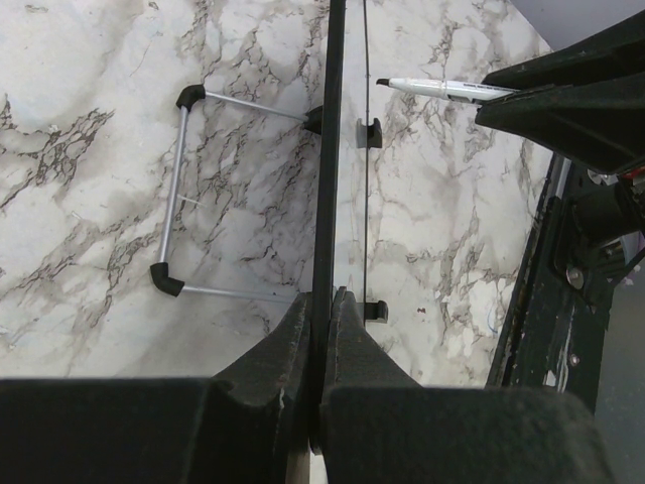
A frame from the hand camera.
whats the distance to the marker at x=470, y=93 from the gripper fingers 14.3 centimeters.
